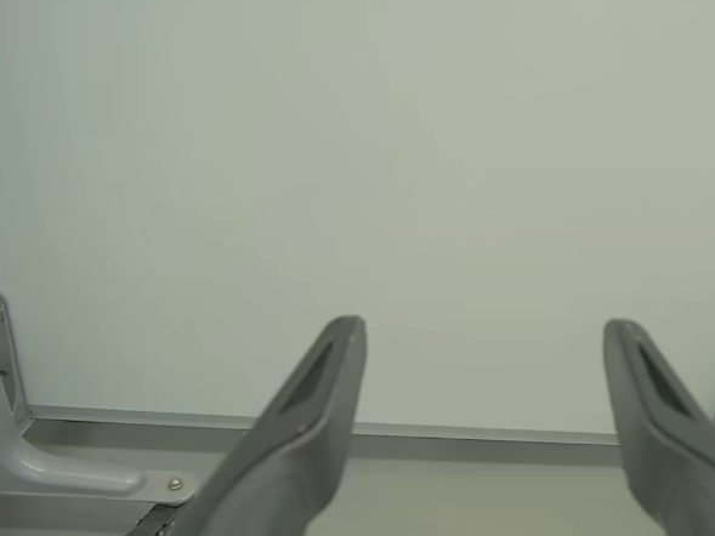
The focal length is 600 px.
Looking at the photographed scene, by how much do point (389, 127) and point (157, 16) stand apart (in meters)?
0.23

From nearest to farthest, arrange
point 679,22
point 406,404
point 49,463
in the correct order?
point 679,22 → point 49,463 → point 406,404

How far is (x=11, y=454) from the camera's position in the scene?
0.65m

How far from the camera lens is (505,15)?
0.58 metres

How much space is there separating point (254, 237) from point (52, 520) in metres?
0.39

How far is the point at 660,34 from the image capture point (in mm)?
582

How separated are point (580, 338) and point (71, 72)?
2.046 ft

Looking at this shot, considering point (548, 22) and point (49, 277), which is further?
point (49, 277)

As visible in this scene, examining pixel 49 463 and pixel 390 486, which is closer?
pixel 49 463

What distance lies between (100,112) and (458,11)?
1.175 feet

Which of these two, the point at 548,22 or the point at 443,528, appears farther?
the point at 443,528

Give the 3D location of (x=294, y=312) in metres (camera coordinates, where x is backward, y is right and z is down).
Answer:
(-0.719, -0.071, 0.053)

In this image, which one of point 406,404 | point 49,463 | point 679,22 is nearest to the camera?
point 679,22

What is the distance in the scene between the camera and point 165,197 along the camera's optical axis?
0.66 m

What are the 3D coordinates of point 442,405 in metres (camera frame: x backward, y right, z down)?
(-0.774, 0.112, 0.183)

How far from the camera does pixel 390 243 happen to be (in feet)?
2.24

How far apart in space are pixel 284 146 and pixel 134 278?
0.23 metres

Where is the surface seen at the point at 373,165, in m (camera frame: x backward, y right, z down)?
(-0.646, 0.019, -0.107)

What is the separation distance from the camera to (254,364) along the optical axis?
75.0 centimetres

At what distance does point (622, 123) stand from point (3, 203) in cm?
64.8

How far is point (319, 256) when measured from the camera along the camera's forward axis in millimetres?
690

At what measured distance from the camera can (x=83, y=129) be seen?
637mm

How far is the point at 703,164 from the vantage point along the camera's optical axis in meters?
0.64
